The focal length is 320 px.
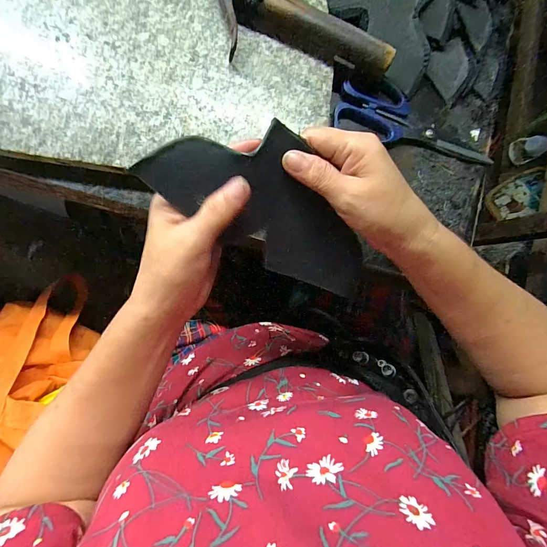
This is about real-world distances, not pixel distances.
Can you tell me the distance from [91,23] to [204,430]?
1.231ft

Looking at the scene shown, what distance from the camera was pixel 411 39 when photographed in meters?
0.344

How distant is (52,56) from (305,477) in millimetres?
404

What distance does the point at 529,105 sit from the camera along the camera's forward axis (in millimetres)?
1040

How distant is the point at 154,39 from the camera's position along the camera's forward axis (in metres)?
0.308

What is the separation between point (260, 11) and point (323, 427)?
377 mm

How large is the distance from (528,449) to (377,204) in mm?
202

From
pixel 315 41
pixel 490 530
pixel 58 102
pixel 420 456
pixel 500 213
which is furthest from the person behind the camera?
pixel 500 213

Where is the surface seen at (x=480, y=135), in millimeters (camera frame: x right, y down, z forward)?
(242, -162, 377)

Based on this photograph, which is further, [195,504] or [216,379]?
[216,379]

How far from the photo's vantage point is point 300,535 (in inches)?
6.50

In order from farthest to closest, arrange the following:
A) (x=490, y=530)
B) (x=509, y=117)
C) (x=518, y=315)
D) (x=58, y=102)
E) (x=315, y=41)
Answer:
(x=509, y=117) → (x=315, y=41) → (x=58, y=102) → (x=518, y=315) → (x=490, y=530)

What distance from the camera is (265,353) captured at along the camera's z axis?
1.245ft

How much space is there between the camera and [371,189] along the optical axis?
22.0 cm

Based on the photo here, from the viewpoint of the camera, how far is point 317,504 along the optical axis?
18.5cm

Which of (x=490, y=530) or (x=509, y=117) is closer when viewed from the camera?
(x=490, y=530)

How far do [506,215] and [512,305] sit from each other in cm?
86.0

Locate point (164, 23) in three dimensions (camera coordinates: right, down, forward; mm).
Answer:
(-106, -241, 310)

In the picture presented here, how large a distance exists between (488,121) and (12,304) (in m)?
0.706

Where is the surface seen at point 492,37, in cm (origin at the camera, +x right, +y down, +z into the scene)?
(25.4, -27.4, 37.3)

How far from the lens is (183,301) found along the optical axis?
23.9cm

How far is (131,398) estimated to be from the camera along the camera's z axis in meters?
0.261
